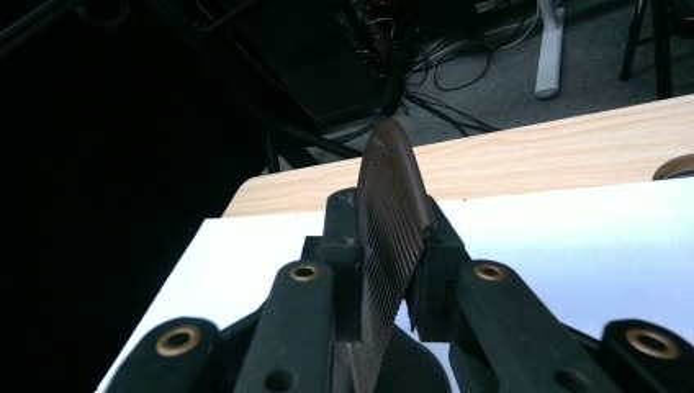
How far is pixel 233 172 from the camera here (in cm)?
151.0

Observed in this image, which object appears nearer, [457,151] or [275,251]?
[457,151]

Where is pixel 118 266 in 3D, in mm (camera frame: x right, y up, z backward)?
(-707, -219, -1098)

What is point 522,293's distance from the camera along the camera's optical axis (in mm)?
66

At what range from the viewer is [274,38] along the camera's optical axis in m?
1.379

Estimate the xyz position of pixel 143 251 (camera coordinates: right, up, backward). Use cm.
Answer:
(-67.0, -18.4, -116.7)

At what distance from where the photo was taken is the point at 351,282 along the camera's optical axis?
0.081m

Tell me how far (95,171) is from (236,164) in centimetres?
54.5

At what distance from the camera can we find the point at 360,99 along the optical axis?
1.597 m

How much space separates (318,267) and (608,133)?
31.1 cm

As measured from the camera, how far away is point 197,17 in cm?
120.7

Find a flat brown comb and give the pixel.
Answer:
(395, 221)

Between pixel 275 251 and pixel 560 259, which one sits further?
pixel 275 251

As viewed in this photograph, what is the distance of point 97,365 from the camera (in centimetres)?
103.2

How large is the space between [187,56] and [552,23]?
1.328 meters

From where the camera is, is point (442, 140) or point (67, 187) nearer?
point (67, 187)

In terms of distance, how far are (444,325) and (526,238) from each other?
194 millimetres

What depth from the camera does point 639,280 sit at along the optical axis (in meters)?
0.195
